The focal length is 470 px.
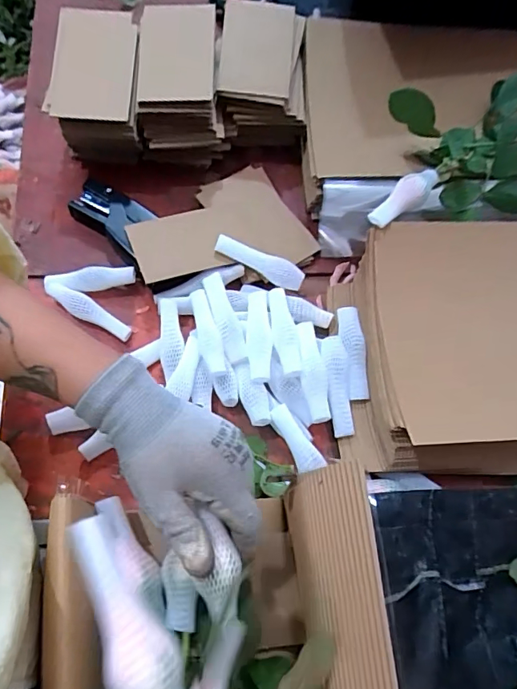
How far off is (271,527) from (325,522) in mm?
87

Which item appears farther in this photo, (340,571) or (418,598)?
(418,598)

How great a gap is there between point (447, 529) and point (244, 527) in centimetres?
22.9

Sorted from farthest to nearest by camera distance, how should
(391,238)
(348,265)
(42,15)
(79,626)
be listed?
1. (42,15)
2. (348,265)
3. (391,238)
4. (79,626)

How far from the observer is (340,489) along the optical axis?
0.27 m

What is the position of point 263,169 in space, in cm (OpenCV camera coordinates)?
(-0.2, -19.7, 61.6)

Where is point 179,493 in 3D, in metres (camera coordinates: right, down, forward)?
(-0.050, 0.095, 0.273)

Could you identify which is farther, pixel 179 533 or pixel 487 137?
pixel 487 137

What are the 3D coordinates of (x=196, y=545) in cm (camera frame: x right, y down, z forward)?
(-3.8, 12.4, 26.2)

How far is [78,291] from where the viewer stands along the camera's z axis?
51.3 centimetres

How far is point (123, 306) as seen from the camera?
52.2 cm

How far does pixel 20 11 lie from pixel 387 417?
209.9 centimetres

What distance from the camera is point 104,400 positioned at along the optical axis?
280 millimetres

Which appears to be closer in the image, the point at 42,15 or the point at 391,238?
the point at 391,238

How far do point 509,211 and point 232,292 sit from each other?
30.2 centimetres

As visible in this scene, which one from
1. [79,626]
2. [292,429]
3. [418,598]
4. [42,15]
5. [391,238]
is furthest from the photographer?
[42,15]

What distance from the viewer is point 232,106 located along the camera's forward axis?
587 millimetres

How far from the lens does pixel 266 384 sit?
0.47 meters

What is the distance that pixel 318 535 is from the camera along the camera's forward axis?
0.27 m

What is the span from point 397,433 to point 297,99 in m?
0.40

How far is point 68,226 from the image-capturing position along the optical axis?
55.2 centimetres

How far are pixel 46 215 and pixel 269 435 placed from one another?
365 millimetres

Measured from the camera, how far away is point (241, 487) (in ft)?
0.93
